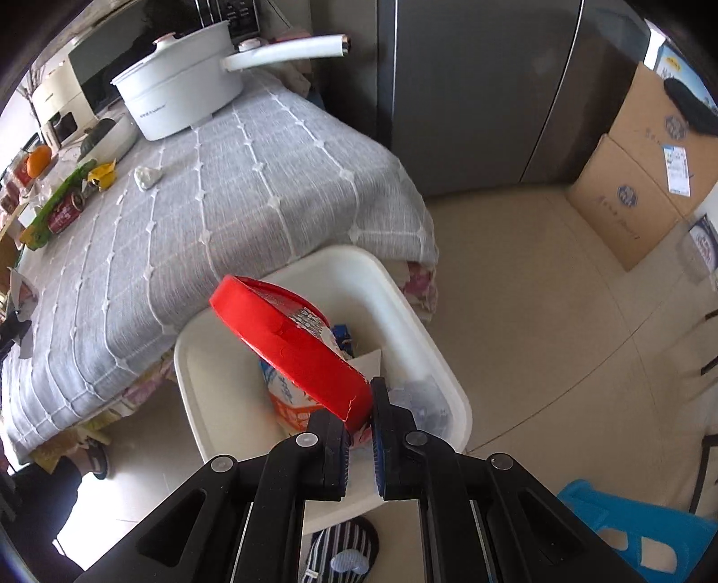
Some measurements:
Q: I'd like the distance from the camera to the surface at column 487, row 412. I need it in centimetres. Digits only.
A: 43.6
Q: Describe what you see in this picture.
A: A black gripper holds a red, round-edged object over a white bin with some items in it, next to a table covered with a grey cloth that has a white pot and other things on it.
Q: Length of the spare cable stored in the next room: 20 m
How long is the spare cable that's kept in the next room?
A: 20 m
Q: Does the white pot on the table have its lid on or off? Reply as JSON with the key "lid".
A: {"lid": "on"}
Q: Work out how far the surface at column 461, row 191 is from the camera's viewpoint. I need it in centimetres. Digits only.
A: 63.8
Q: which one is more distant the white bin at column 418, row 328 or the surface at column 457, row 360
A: surface at column 457, row 360
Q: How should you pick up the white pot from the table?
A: Grip it firmly by its long handle and keep it level so the lid doesn't slide off.
